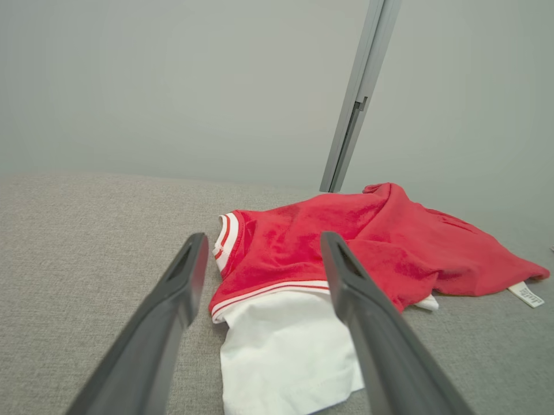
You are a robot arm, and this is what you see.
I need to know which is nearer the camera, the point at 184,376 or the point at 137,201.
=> the point at 184,376
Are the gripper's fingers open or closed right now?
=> Open
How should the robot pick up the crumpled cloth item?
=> Pinch a fold and lift gently
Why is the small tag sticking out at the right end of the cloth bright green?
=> The tag isn't green; it is white.
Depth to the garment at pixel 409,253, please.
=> 0.279 metres
